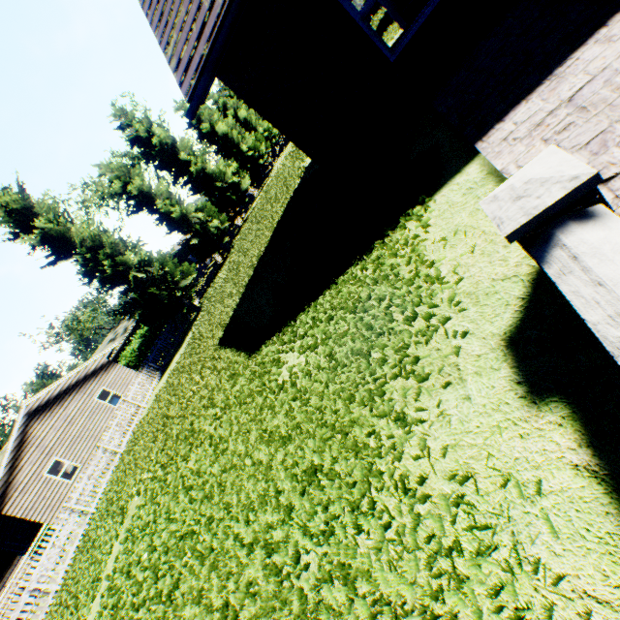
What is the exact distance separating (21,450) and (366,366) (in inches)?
959

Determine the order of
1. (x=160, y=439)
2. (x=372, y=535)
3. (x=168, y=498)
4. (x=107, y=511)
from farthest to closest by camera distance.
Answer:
(x=107, y=511), (x=160, y=439), (x=168, y=498), (x=372, y=535)

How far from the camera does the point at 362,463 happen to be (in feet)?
8.47

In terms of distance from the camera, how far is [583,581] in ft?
4.46

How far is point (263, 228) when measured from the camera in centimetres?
1476

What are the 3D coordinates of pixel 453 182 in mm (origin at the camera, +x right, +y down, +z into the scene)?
(1611, -1426, 3471)

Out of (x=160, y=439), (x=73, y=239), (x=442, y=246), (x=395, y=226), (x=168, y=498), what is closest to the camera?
(x=442, y=246)

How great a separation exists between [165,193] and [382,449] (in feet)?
87.2

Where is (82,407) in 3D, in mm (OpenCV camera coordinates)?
(-15515, 6649, 21172)

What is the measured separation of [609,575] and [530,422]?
68 centimetres

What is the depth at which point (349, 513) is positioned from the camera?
7.74 ft

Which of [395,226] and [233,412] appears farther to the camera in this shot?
[233,412]

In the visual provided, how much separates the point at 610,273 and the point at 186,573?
5.23m

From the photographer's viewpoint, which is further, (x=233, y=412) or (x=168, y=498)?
(x=168, y=498)

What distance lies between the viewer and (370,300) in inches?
147

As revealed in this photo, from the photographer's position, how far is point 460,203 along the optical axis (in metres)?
3.20

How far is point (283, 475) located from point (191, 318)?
68.1 ft

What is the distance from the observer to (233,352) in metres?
7.34

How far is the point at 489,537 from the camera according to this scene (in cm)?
164

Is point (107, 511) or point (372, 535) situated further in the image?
point (107, 511)

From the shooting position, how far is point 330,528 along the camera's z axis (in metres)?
2.40

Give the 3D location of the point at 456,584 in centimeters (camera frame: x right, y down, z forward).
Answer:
(76, 141, 160)

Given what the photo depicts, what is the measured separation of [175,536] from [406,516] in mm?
4388
